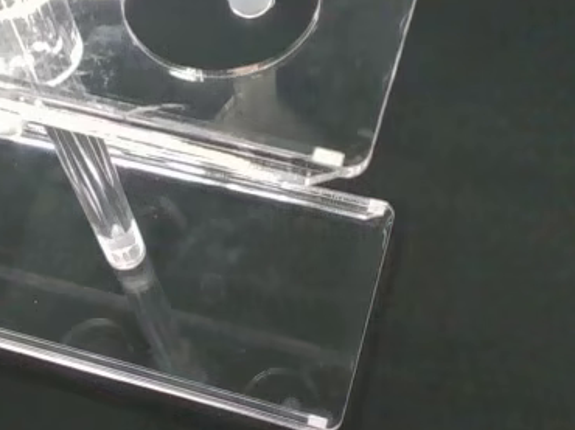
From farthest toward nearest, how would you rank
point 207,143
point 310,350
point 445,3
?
point 445,3
point 310,350
point 207,143

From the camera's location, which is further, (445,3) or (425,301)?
(445,3)

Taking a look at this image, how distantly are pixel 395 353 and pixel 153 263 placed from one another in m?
0.10

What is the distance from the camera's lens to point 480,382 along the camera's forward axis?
0.35 m

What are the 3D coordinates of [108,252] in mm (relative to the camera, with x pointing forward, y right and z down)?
(373, -71, 15)

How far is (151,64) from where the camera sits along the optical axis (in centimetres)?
20.0

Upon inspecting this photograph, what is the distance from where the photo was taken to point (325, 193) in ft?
1.28

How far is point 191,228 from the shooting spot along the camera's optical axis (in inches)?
15.20

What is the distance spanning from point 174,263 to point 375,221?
0.271 feet

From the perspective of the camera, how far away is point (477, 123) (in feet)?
1.33

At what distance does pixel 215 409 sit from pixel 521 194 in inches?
5.86

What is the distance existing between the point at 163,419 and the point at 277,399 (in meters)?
0.04

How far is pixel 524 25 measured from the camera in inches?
16.79

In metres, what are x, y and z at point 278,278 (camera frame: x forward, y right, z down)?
(0.375, -0.003, 0.025)

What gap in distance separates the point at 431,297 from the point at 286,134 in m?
0.19

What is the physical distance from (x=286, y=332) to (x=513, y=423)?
0.09 metres

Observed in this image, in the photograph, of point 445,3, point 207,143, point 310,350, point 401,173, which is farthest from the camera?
point 445,3

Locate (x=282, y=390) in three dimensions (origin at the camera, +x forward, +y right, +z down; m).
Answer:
(0.355, -0.002, 0.065)

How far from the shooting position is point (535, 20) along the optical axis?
42.7 centimetres

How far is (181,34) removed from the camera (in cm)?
20.3

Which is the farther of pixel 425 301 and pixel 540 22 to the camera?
pixel 540 22

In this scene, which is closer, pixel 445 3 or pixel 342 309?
pixel 342 309

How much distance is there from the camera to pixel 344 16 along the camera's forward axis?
7.99 inches
